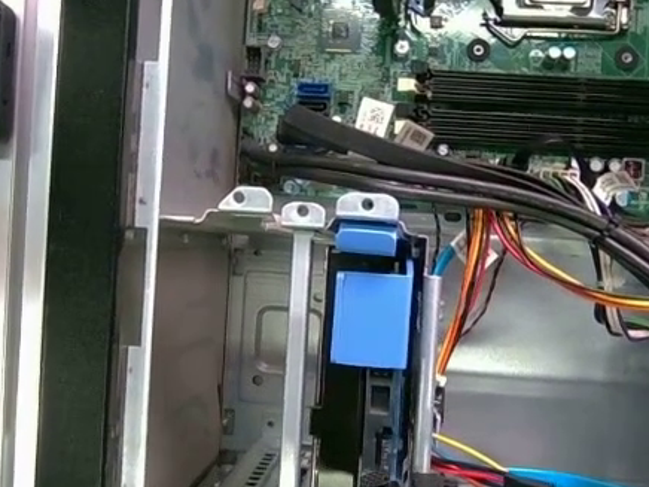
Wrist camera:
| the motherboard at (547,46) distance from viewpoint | 29.4 cm |
